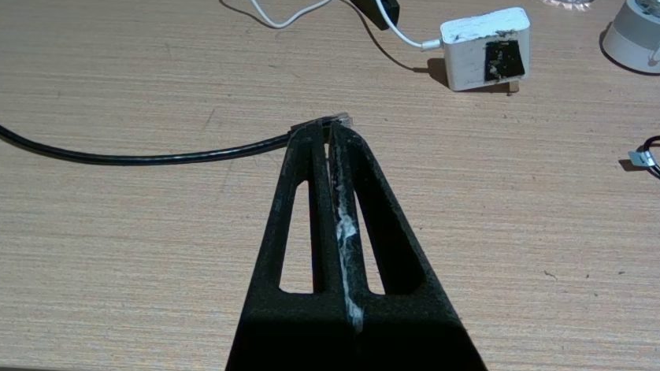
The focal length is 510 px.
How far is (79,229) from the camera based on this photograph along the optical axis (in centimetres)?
28.4

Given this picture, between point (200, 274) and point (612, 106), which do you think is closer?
point (200, 274)

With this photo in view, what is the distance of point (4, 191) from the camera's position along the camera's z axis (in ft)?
0.968

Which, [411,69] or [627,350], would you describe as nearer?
[627,350]

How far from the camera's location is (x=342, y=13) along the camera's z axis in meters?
0.482

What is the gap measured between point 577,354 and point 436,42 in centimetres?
25.9

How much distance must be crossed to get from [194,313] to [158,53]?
24.2 centimetres

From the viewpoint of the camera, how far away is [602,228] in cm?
33.3

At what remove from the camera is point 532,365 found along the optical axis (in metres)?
0.268

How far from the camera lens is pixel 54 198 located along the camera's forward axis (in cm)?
29.6

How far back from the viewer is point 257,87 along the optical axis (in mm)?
393

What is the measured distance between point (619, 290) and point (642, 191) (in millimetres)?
89

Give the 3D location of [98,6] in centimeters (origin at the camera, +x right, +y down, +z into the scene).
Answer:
(-21.5, -16.6, 45.1)

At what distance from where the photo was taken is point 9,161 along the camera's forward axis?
31.1cm

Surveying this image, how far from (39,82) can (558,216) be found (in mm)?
378

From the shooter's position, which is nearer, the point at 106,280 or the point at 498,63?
the point at 106,280

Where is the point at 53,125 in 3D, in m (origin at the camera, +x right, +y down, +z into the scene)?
(-0.192, -0.042, 0.340)

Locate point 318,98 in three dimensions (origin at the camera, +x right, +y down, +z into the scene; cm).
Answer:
(-0.9, -6.6, 39.2)

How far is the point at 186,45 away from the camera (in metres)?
0.422

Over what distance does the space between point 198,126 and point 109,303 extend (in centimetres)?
14.4

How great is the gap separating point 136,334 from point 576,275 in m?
0.242
